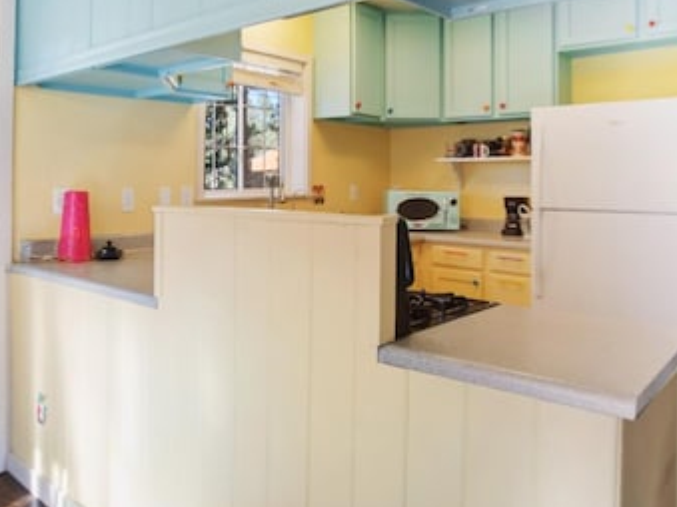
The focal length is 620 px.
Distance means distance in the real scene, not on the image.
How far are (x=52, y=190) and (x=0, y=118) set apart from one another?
37 centimetres

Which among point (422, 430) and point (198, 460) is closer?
point (422, 430)

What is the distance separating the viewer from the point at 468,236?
4.10 m

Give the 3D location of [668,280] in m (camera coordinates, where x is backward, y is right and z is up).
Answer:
(-3.10, 1.52, -0.12)

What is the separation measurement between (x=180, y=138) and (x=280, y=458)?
2061mm

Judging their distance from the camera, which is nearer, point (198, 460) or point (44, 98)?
point (198, 460)

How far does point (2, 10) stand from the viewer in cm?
240

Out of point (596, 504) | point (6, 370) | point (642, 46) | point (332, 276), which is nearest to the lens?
point (596, 504)

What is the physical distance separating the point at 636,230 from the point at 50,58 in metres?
2.76

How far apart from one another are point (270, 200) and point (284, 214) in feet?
7.61

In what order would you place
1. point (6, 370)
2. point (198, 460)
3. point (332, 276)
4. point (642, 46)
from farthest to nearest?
point (642, 46) > point (6, 370) > point (198, 460) > point (332, 276)

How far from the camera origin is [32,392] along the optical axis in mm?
2392

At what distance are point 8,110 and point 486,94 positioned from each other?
286 cm

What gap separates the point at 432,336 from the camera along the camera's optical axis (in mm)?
1407

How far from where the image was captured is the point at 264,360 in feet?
5.08

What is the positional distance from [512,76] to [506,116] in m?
0.25

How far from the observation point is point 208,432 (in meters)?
1.69

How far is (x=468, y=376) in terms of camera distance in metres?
1.22

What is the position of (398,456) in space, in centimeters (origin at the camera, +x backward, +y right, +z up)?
(-133, 12, -42)

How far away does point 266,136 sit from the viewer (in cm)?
392

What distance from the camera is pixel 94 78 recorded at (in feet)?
8.09

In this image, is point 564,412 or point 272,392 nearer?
point 564,412

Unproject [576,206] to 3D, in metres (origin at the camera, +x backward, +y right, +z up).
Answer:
(-3.27, 1.18, 0.25)
